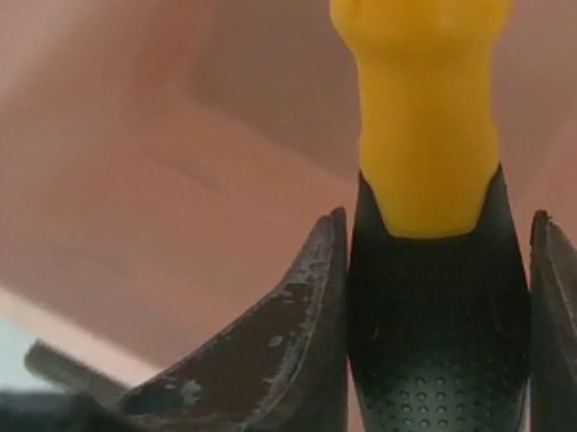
Along the viewing direction, how far away is the point at (574, 404)?
Answer:
75 mm
Which of the screwdriver at (425, 158) or the bin at (6, 63) is the shorter distance from the camera?
Answer:
The screwdriver
Along the optical axis, what's the offset from the point at (357, 307) to the point at (195, 225)?
Answer:
211 mm
Quick one: depth of the point at (286, 360)?
Answer:
88 mm
Could you estimate how far the point at (157, 69) is from the camera?
Answer:
367 mm
Please compare the point at (16, 94) and the point at (564, 261) and say which is nearer to the camera.
Answer:
The point at (564, 261)
How far do you reckon the screwdriver at (425, 158) is from the bin at (6, 63)?
Answer:
206 mm
